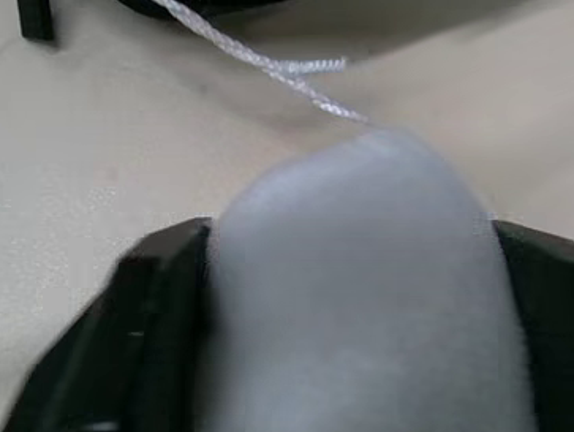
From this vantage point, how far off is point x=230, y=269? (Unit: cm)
Approximately 9.1 centimeters.
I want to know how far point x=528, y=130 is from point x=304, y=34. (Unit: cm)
Approximately 4.8 centimeters.
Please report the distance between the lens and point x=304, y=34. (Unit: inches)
Approximately 4.7 inches.
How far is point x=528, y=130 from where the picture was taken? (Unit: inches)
Approximately 4.8 inches.
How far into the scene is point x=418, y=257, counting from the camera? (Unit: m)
Approximately 0.087 meters.
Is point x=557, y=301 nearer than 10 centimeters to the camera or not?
Yes.
